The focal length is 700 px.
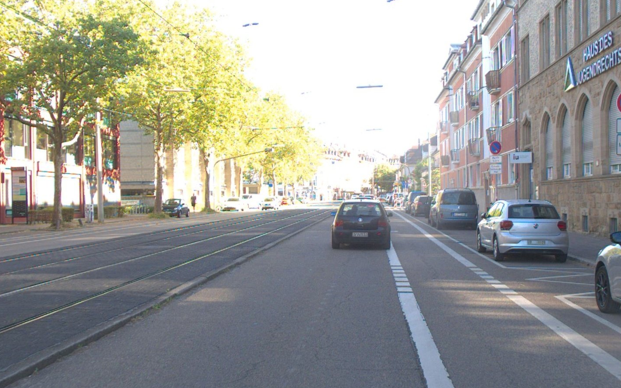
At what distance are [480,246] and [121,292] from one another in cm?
1193

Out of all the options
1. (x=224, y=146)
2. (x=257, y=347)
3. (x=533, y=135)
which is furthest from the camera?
(x=224, y=146)

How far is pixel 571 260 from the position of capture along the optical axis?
1684 cm

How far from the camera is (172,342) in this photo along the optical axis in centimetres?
746

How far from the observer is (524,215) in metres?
16.6

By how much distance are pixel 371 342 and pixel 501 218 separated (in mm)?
10357

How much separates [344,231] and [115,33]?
17.3 meters

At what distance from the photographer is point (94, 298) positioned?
10.0m

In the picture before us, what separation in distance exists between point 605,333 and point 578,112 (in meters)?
19.4

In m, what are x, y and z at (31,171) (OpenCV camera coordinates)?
(-17.27, -1.34, 44.48)

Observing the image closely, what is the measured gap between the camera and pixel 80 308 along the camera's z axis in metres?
8.94

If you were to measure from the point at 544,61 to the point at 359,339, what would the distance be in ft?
85.7

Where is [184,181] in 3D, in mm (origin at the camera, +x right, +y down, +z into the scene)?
(-14215, -1365, 80450)

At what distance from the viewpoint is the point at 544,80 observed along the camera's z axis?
30046 mm

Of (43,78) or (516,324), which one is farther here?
(43,78)

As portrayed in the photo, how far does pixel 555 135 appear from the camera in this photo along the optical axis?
28.6 meters

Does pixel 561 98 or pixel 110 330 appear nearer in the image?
pixel 110 330

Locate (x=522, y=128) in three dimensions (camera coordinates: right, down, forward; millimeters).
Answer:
(10576, -3127, 34712)

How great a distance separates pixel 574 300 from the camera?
34.1ft

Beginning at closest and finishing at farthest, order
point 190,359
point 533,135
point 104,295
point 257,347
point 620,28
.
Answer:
point 190,359 → point 257,347 → point 104,295 → point 620,28 → point 533,135

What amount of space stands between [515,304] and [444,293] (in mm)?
1364

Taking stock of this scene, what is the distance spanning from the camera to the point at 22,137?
44858mm
